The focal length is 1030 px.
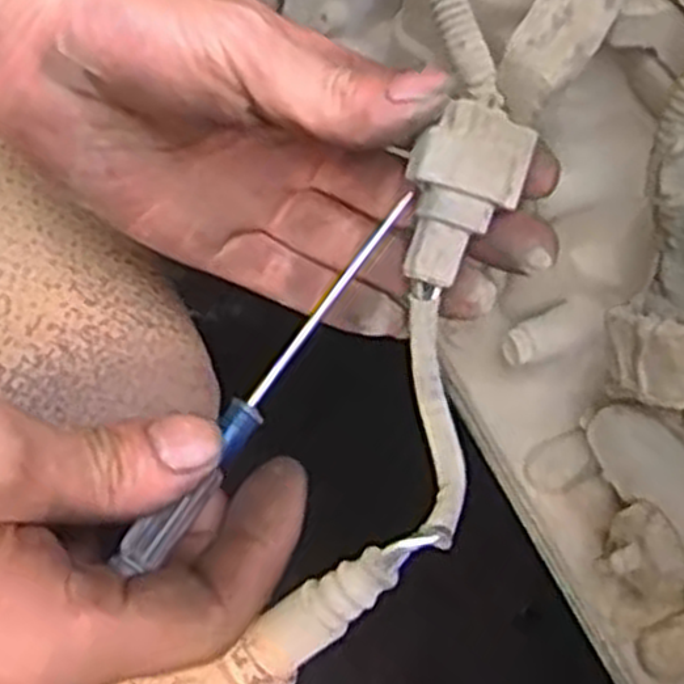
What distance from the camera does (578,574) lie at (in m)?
0.324

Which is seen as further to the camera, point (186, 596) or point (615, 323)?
point (615, 323)

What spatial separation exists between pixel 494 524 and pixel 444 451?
1.651 ft

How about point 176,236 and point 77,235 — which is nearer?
point 176,236

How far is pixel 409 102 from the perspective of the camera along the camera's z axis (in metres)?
0.278

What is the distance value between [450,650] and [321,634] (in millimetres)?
518

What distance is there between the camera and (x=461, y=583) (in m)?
0.785

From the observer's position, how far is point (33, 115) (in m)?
0.287

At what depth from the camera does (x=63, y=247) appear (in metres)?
0.344

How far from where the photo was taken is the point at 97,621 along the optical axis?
0.216 m

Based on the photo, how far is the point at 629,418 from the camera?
0.999 ft

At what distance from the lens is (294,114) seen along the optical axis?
11.09 inches

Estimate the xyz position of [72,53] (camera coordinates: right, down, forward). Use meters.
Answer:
(-0.073, -0.078, 0.274)

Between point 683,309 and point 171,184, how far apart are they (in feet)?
0.486

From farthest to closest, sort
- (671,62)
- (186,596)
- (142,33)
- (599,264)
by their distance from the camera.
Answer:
(599,264) → (671,62) → (142,33) → (186,596)

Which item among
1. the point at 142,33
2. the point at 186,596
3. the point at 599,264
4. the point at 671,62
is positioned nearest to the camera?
the point at 186,596

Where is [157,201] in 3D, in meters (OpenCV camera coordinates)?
(-0.054, -0.042, 0.301)

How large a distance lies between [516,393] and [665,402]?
0.258 ft

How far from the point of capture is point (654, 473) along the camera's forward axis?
0.302 metres

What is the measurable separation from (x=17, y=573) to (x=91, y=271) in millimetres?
150

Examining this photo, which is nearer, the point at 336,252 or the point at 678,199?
the point at 678,199

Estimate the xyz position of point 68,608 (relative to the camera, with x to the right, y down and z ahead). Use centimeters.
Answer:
(-5.8, 5.6, 21.4)

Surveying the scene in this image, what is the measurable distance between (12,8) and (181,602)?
0.545 feet
